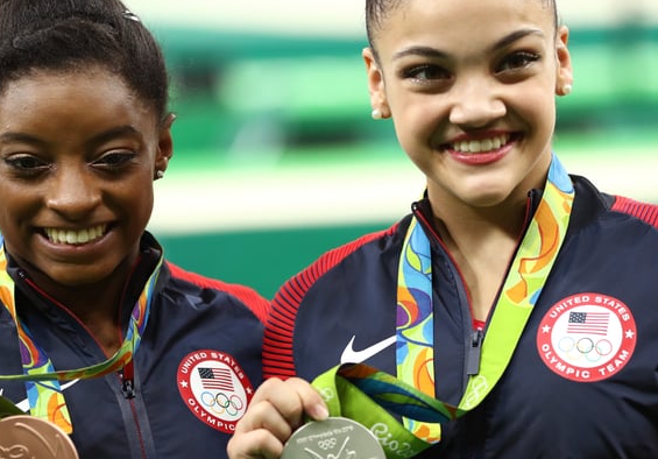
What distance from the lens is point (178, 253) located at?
12657 millimetres

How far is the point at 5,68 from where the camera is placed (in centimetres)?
498

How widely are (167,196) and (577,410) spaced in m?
8.39

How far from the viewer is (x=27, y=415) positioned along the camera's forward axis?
451 cm

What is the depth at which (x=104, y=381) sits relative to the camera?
197 inches

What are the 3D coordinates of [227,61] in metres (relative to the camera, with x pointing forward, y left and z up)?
(13.18, 0.47, 0.78)

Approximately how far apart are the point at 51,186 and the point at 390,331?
64cm

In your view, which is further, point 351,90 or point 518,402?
point 351,90

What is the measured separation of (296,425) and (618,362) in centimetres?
60

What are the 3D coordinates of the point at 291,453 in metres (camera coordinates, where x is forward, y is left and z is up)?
(4.32, 0.06, -0.34)

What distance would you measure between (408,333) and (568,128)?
8257mm

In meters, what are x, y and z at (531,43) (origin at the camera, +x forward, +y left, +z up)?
(4.76, -0.34, 0.31)

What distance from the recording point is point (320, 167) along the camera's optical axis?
1302 cm

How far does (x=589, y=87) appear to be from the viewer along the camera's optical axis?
13026mm

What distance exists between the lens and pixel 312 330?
16.9ft

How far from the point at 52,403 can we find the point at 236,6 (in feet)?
28.0

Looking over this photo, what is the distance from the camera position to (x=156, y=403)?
5011mm

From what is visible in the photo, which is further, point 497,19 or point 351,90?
point 351,90

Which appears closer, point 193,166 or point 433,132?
point 433,132

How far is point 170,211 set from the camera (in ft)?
42.2

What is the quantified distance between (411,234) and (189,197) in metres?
7.71
